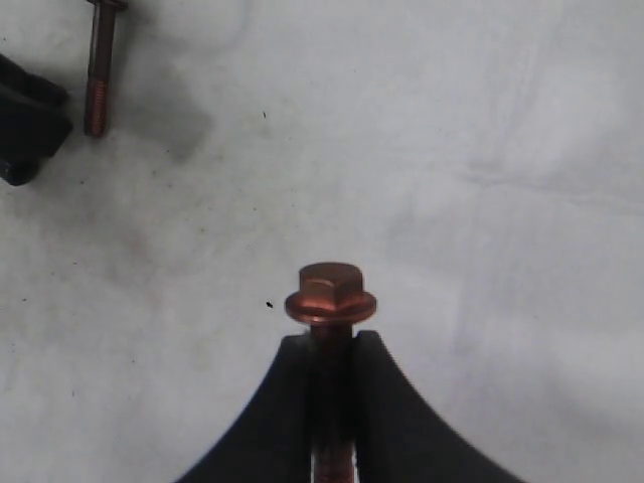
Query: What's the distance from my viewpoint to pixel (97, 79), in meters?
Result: Maybe 0.230 m.
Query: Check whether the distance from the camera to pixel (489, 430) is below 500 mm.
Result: Yes
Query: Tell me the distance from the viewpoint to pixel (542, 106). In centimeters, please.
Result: About 20.3 cm.
